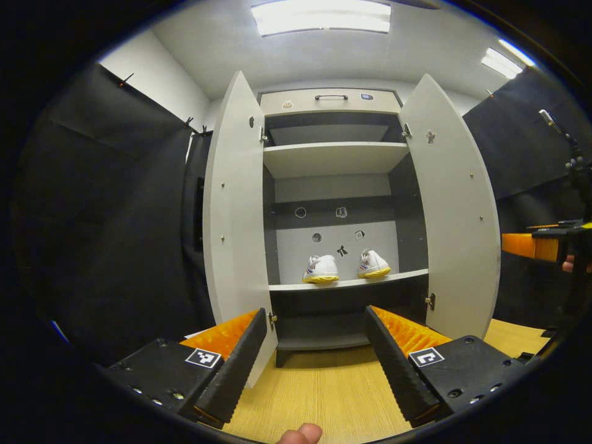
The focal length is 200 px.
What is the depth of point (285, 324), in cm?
65.3
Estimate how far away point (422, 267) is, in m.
0.559
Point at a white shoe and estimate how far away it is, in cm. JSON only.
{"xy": [320, 273], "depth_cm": 47.5}
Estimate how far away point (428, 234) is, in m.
0.508
